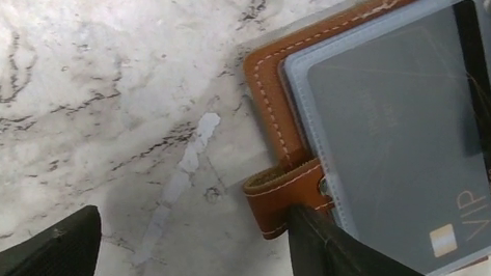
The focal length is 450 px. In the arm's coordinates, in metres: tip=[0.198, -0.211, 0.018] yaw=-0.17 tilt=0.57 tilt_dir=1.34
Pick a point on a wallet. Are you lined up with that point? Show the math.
Wallet: at (375, 83)
Where the gripper would land: (193, 203)
Error right in the image ≈ 0.057 m
Error up in the image ≈ 0.042 m
Image right, in the arm's axes = (cos(yaw), sin(yaw)) = (cos(-0.17), sin(-0.17)) = (0.986, -0.169)
Image up, in the arm's axes = (-sin(yaw), cos(yaw)) = (0.169, 0.986)
Move = error right * image right + error up * image up = 0.057 * (0.986, -0.169) + 0.042 * (0.169, 0.986) = (0.063, 0.032) m
New position = tip + move = (0.198, -0.211) + (0.063, 0.032) = (0.261, -0.179) m
Length of the move = sqrt(0.063^2 + 0.032^2) = 0.071 m
Lined up (within 0.02 m)? 0.071 >= 0.02, so no
